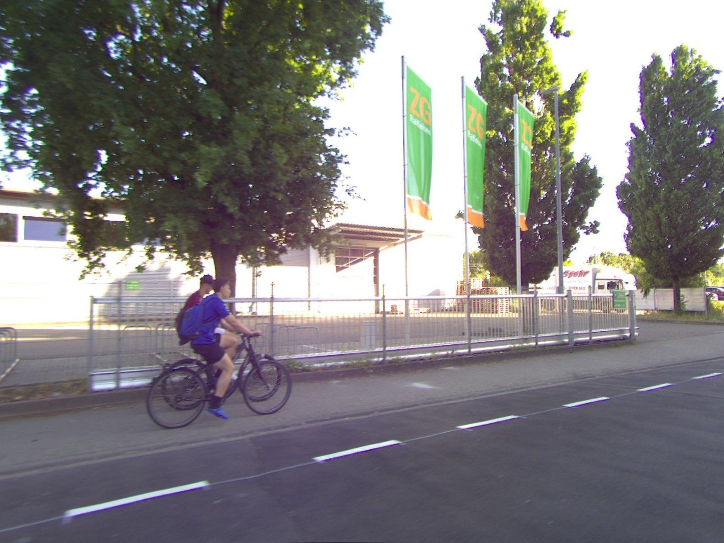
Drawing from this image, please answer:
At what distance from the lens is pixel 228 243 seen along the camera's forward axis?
8184 millimetres

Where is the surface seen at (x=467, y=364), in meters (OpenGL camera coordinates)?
(2.28, -1.94, -9.82)

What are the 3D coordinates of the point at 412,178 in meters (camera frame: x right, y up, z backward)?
(1.22, 2.17, -10.97)

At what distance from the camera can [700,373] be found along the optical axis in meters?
8.41

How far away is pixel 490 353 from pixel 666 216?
18389 mm

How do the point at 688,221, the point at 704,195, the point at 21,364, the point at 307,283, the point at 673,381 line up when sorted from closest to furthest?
1. the point at 673,381
2. the point at 21,364
3. the point at 704,195
4. the point at 688,221
5. the point at 307,283

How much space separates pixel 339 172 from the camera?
307 inches

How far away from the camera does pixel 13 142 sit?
6.03 meters

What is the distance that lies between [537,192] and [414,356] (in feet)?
30.8

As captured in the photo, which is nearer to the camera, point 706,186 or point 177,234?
point 177,234

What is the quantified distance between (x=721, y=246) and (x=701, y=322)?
18.6ft

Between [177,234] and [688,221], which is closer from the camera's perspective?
[177,234]

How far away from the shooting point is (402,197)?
10.6 metres

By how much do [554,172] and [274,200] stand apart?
9688 mm

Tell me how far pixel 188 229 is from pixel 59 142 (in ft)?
10.0

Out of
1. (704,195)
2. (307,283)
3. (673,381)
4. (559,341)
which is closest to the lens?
(673,381)

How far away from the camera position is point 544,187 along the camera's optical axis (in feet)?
52.5

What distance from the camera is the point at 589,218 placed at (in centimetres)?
1647

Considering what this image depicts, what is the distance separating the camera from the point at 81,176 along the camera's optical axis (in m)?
9.04

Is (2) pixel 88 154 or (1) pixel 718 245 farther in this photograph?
(1) pixel 718 245

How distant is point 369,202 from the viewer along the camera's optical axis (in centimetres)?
3461

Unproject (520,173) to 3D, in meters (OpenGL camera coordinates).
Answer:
(4.61, 2.75, -13.30)

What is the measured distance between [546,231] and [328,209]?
410 inches
